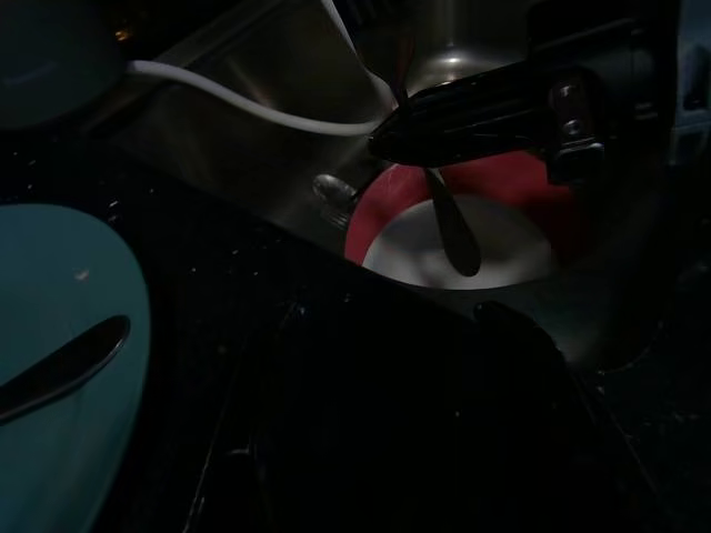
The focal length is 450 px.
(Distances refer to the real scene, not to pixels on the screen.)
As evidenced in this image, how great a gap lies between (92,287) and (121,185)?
8.2 cm

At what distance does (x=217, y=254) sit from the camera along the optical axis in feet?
0.647

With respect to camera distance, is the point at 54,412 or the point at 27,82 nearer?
the point at 54,412

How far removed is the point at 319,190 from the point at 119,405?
41.6 cm

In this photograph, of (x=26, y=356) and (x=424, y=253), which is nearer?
(x=26, y=356)

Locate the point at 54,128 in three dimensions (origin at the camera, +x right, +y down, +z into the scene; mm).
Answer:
(-217, -96, 323)

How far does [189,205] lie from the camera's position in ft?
0.742

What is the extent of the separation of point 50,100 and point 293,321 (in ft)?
1.028

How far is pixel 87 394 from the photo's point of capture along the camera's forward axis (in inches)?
6.19

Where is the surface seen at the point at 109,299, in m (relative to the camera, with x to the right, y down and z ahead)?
(-0.102, 0.015, 0.185)

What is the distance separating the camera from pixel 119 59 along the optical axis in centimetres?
33.7

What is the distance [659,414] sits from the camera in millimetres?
119

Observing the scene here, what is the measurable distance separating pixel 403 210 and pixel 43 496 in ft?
1.069

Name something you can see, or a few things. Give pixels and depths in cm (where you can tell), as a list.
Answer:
- red-rimmed white plate [382,204]: 42.4 cm
- metal spoon [453,228]

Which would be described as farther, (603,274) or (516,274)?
(516,274)

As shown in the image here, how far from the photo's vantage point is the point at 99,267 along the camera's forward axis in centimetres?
19.7

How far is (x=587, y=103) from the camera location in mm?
132

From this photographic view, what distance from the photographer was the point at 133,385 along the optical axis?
0.153 metres
